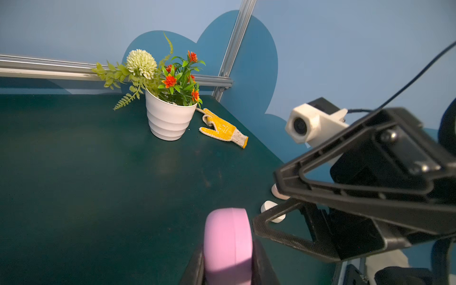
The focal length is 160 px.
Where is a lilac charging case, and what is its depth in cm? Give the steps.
Location: (228, 245)
Endpoints: (203, 246), (252, 246)
Span in pixels = 252 − 203 = 49 px
Physical span ≈ 2.4 cm
Depth = focal length × physical span / span in pixels = 160 × 2.4 / 49 = 7.8 cm
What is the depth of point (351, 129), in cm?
10.6
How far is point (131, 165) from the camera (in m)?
0.354
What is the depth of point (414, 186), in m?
0.083
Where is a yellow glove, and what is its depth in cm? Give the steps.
Location: (225, 133)
Endpoints: (202, 119), (245, 146)
Span in pixels = √((245 − 202)² + (146 − 119)²) = 51 px
Physical span ≈ 17.9 cm
Depth = focal length × physical span / span in pixels = 160 × 17.9 / 51 = 56.2 cm
